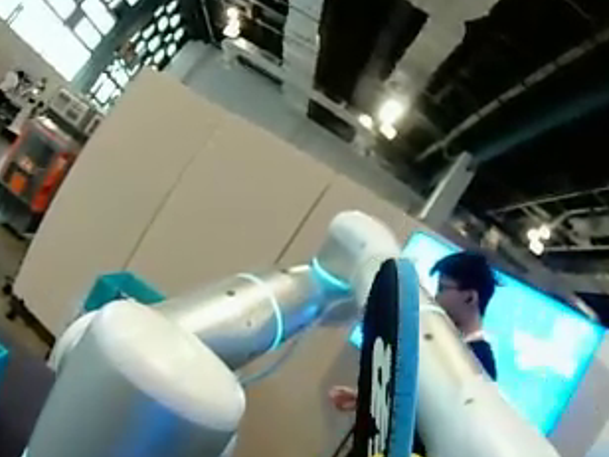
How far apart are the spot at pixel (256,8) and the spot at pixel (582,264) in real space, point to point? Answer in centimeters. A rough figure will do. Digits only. 769
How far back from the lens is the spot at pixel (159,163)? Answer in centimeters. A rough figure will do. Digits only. 239
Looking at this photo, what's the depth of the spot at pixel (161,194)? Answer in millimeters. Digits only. 2356
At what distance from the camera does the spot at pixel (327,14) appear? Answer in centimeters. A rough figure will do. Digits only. 614
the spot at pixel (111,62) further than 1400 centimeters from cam no
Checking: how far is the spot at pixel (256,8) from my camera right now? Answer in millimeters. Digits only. 7210
